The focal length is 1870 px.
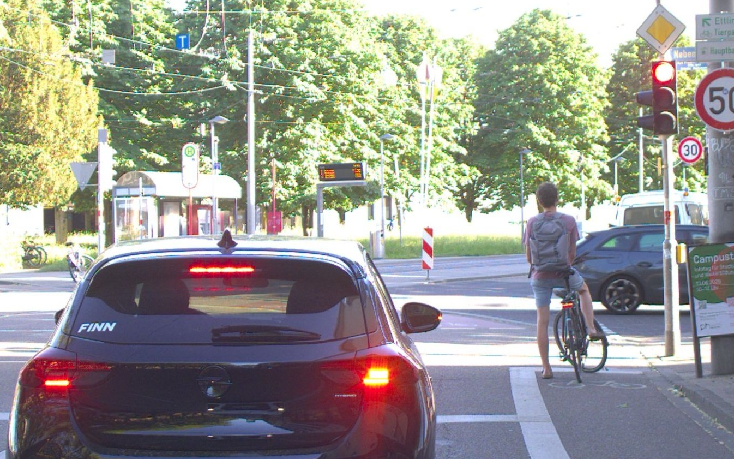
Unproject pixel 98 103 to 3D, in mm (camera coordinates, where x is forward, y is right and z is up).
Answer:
(63555, -9149, 4236)

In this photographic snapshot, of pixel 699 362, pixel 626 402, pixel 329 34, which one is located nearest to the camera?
pixel 626 402

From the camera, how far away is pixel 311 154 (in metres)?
76.7

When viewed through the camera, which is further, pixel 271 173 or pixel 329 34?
pixel 329 34

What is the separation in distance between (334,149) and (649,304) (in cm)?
4845

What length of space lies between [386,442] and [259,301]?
0.76 m

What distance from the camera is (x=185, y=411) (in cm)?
698

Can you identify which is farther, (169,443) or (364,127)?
(364,127)

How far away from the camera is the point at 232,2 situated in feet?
244

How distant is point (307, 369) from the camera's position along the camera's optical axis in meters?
6.97

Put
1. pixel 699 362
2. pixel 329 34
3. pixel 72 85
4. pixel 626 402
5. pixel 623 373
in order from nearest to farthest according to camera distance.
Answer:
pixel 626 402, pixel 623 373, pixel 699 362, pixel 72 85, pixel 329 34

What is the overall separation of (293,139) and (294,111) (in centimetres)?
120

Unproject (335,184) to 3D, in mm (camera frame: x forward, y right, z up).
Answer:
(76687, -1312, 1854)

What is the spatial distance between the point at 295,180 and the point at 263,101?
3.51 metres

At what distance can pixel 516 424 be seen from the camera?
13951mm

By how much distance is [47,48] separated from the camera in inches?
2476

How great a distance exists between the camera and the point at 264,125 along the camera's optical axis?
77.4m

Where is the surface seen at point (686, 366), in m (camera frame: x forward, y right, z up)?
(19.55, 3.34, -1.42)

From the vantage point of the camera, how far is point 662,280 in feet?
96.7

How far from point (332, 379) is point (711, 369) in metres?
13.1

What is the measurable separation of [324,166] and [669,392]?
59.4 meters

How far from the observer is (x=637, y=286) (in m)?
29.6
